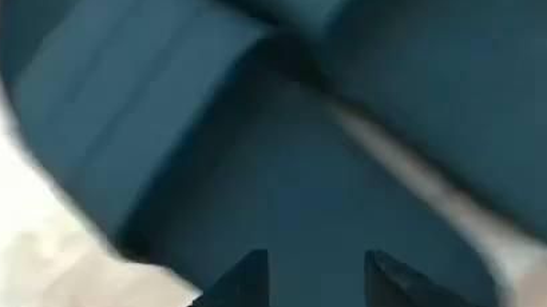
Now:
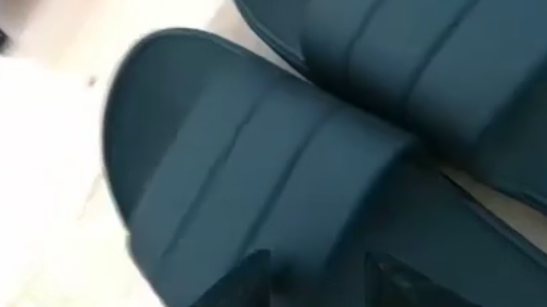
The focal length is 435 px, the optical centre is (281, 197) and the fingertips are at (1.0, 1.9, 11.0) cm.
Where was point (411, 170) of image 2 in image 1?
[274, 72]
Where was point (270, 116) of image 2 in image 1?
[152, 8]
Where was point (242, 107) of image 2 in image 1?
[126, 2]
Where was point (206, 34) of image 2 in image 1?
out of view
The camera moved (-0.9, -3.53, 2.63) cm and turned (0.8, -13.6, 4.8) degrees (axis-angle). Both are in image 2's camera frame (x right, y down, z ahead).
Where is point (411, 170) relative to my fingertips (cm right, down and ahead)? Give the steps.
Same point in image 1: (274, 72)
Lens distortion: small
With the camera's turn undone = (274, 72) rotated by (-0.8, 13.6, -4.8) degrees = (368, 73)
Shift in y = 73 - 170 = -97 px
Pixels from centre = 73 - 197 = -124 px
Depth = (focal length · move down - pixels from centre · move ahead) / shift = (435 · (-3.53) - (-124) · 2.63) / (-97) = (-1535.55 - (-326.12)) / (-97) = -1209.43 / (-97) = 12.5 cm
Right of the camera = (x - centre x) · depth / focal length = (411 - 281) · 12.5 / 435 = 3.7 cm
Down from the camera = (y - centre y) · depth / focal length = (170 - 197) · 12.5 / 435 = -0.8 cm
Offset = (right, down, depth) - fingertips = (3.7, -0.8, 12.5) - (1.0, 1.9, 11.0) = (2.7, -2.7, 1.5) cm
Between the fingers? no
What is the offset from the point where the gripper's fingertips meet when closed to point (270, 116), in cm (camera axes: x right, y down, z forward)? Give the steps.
Same point in image 1: (152, 8)
Lens distortion: small
With the camera's turn undone = (152, 8) rotated by (-0.8, 13.6, -4.8) degrees = (245, 30)
Shift in y = 30 - 116 = -86 px
Pixels from centre = 30 - 197 = -167 px
Depth = (focal length · move down - pixels from centre · move ahead) / shift = (435 · (-3.53) - (-167) · 2.63) / (-86) = (-1535.55 - (-439.21)) / (-86) = -1096.34 / (-86) = 12.7 cm
Right of the camera = (x - centre x) · depth / focal length = (270 - 281) · 12.7 / 435 = -0.3 cm
Down from the camera = (y - centre y) · depth / focal length = (116 - 197) · 12.7 / 435 = -2.4 cm
Offset = (right, down, depth) - fingertips = (-0.3, -2.4, 12.7) - (1.0, 1.9, 11.0) = (-1.3, -4.3, 1.7) cm
Between the fingers? no
